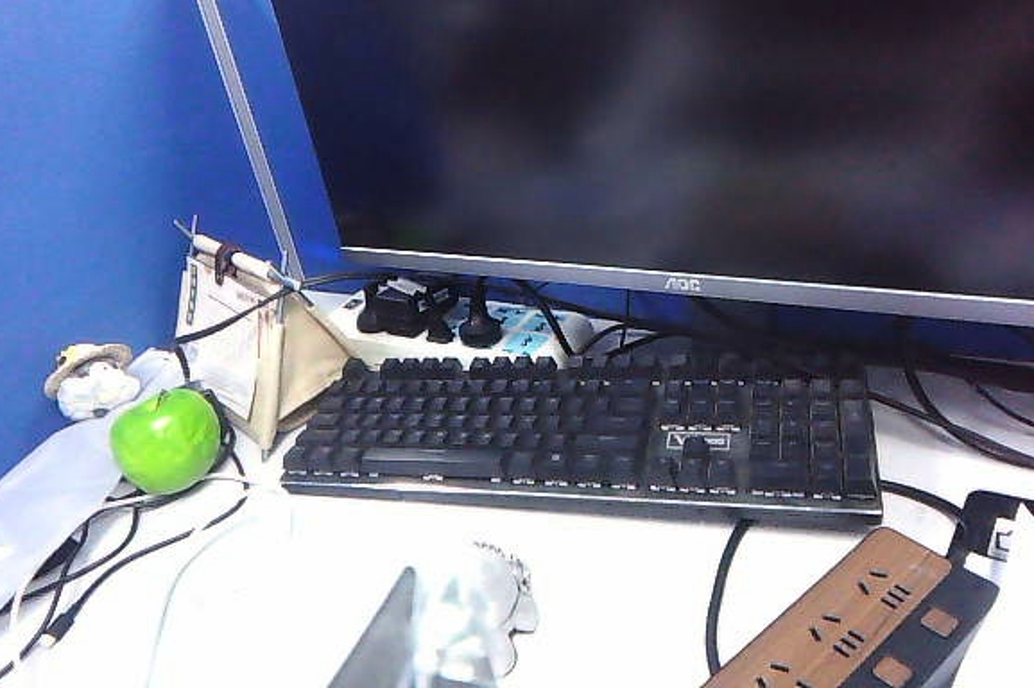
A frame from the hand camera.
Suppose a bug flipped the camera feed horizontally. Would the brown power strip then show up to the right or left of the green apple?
left
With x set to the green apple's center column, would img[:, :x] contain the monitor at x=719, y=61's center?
no
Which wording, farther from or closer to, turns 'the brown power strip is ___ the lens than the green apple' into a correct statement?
closer to
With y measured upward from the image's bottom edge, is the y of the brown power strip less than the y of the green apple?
yes
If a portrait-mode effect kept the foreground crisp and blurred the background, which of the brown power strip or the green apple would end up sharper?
the brown power strip
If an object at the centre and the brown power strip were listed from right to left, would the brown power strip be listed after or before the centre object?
before
